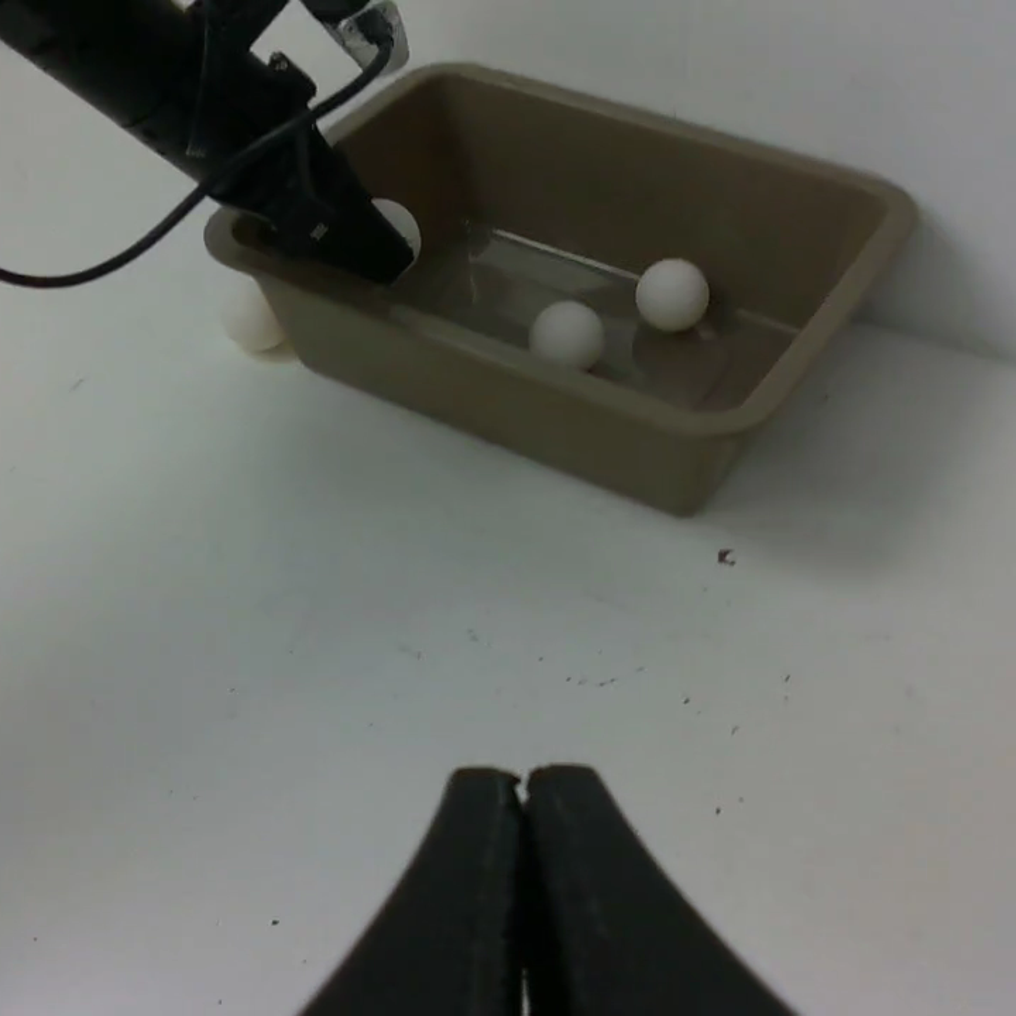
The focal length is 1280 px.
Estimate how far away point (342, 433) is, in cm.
67.0
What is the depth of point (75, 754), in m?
0.54
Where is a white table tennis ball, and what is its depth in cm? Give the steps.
Location: (669, 291)
Edge pixels: (673, 258), (673, 332)
Apparent span = 332 − 258 = 74 px
Actual span ≈ 4.0 cm
Depth = focal length × actual span ÷ apparent span = 1280 × 4.0 ÷ 74 = 69.2 cm
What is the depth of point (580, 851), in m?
0.10
